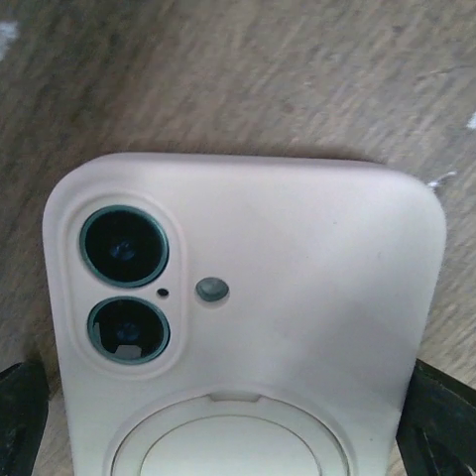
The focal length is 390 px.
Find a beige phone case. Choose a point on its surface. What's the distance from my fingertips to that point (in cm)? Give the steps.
Where the fingertips would meet: at (216, 383), depth ≈ 9.5 cm
Beige phone case: at (290, 297), depth ≈ 7.6 cm
Forward = object depth - fingertip depth = 7.6 - 9.5 = -1.9 cm
Right of the fingertips ≈ 1.4 cm
Down from the fingertips ≈ -2.4 cm
Distance = √(forward² + right² + down²) = √((-1.9)² + 1.4² + (-2.4)²) = 3.4 cm
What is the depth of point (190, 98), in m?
0.073
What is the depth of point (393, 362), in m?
0.079
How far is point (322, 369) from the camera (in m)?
0.081
